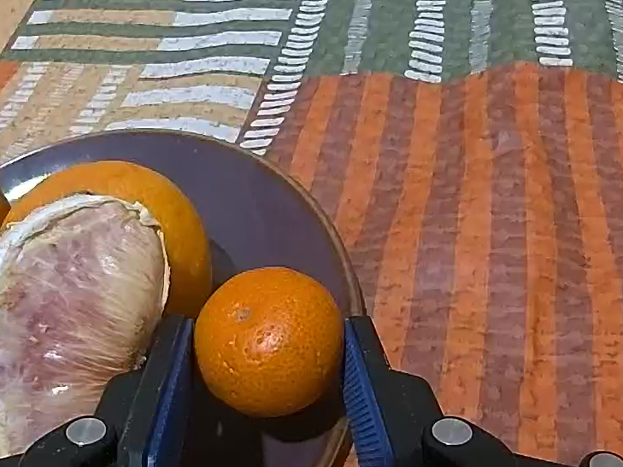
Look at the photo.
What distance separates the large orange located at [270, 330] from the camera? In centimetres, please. 10.5cm
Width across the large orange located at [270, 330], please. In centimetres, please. 3.2cm
